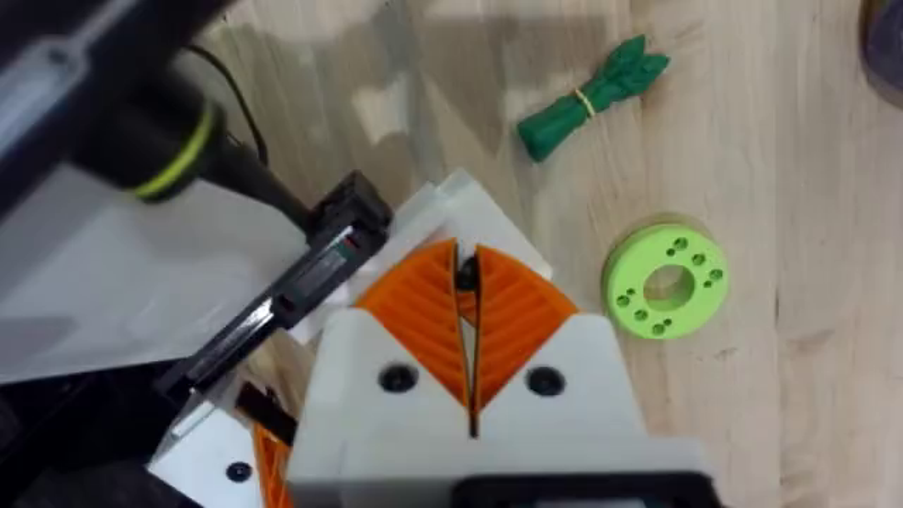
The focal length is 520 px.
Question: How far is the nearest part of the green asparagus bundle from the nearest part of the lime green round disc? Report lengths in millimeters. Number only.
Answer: 87

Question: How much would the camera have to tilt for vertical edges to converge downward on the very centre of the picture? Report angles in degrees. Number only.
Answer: 22

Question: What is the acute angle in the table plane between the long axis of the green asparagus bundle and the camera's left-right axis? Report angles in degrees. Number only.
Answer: 38

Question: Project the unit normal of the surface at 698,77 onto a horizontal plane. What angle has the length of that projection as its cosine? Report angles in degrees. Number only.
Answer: 90

